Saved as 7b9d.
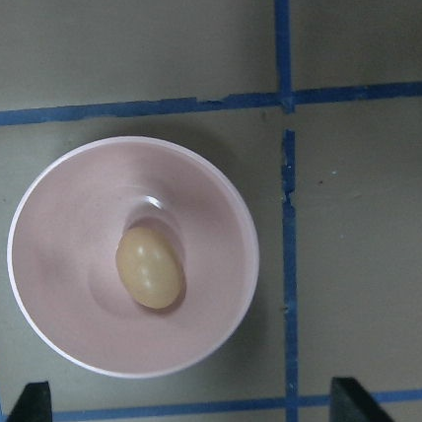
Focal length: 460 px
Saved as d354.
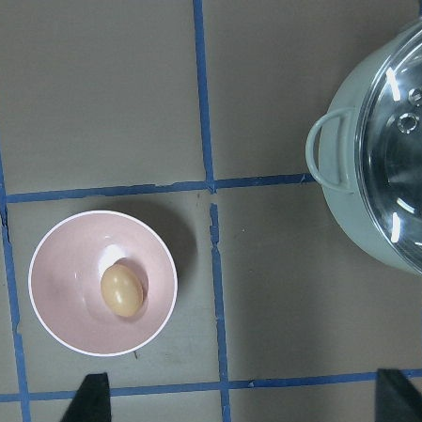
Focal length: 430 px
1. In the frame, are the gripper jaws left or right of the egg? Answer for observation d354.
Right.
